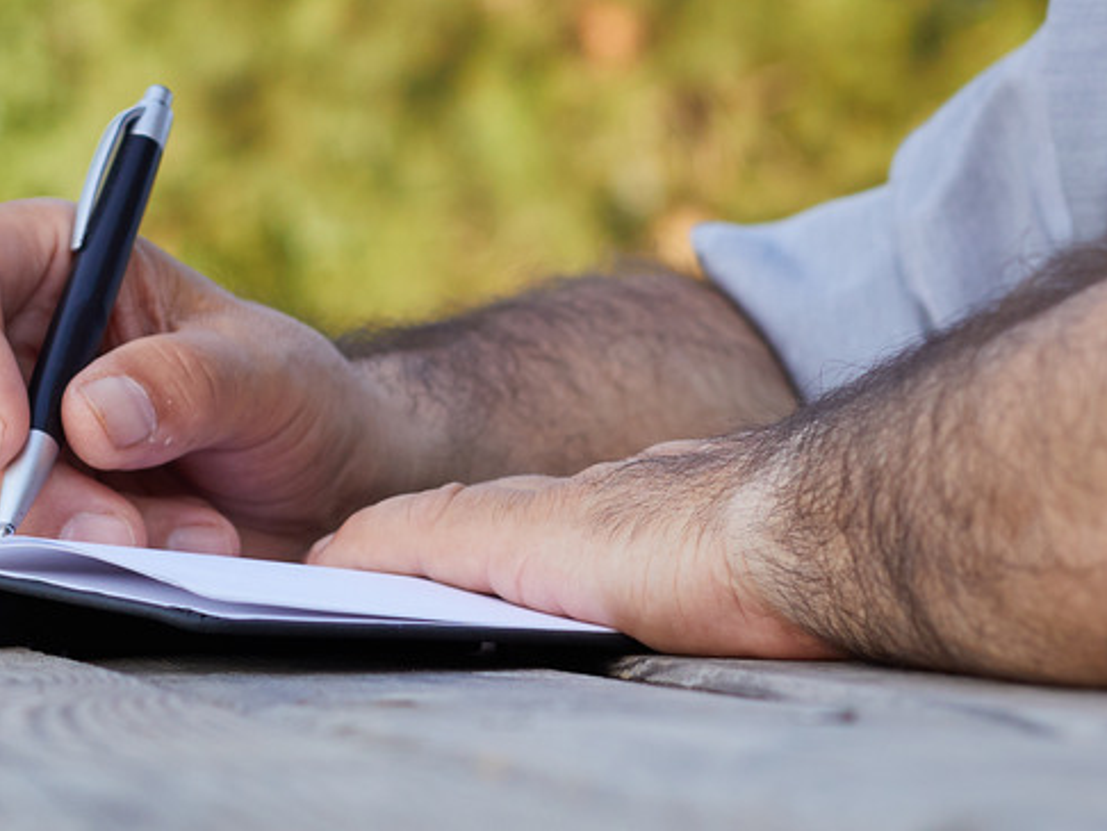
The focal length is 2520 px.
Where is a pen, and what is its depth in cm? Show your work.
Pixel: (89, 288)
Edges: (7, 533), (153, 87)
Apparent size = sqrt((153 - 7)**2 + (533 - 87)**2) = 469 px
Physical size ~ 13.4 cm
Depth = focal length * physical size / apparent size = 2520 * 13.4 / 469 = 72.0 cm
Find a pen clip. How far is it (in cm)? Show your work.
Pixel: (99, 174)
Edges: (71, 249), (135, 105)
Apparent size = sqrt((135 - 71)**2 + (249 - 105)**2) = 158 px
Physical size ~ 4.7 cm
Depth = focal length * physical size / apparent size = 2520 * 4.7 / 158 = 75.0 cm
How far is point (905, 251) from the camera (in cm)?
80.7
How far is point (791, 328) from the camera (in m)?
0.830
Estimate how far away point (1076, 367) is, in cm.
49.8
